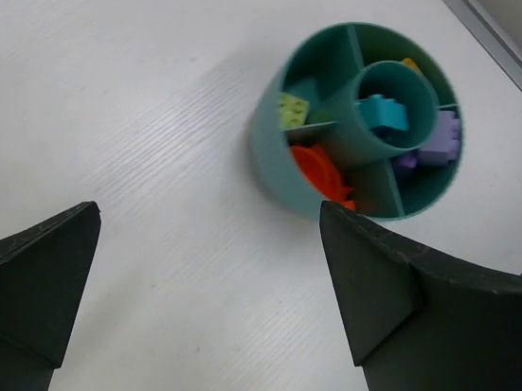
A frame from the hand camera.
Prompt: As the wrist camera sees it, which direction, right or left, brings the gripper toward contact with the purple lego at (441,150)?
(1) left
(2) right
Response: (2)

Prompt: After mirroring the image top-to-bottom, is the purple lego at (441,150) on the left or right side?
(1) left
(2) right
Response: (2)

